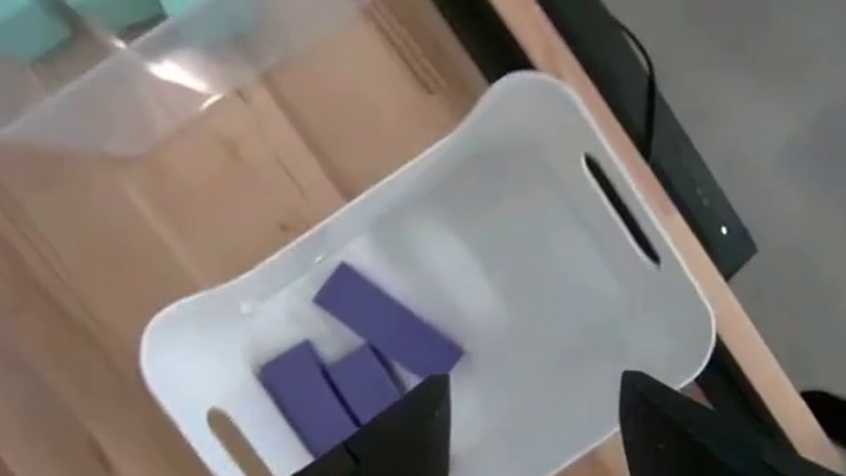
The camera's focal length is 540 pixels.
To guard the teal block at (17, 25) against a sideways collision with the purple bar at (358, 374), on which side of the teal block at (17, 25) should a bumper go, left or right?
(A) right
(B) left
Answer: A
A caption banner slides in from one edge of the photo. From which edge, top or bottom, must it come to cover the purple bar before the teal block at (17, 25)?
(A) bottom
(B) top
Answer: A
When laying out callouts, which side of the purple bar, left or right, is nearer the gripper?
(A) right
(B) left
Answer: A
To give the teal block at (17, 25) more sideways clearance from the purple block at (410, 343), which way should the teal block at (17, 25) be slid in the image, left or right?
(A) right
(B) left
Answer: B
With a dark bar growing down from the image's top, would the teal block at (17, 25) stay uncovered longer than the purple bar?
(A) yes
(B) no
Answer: B
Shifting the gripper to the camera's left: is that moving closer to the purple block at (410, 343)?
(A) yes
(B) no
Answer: A
